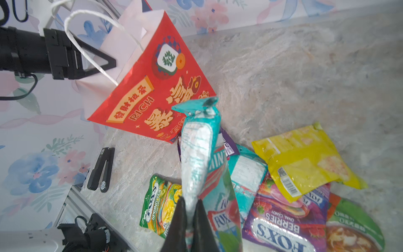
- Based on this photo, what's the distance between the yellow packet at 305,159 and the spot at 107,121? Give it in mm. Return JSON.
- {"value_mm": 359}
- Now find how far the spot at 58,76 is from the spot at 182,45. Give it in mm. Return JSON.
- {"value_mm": 208}
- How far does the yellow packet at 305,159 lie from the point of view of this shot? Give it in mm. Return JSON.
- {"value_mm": 251}
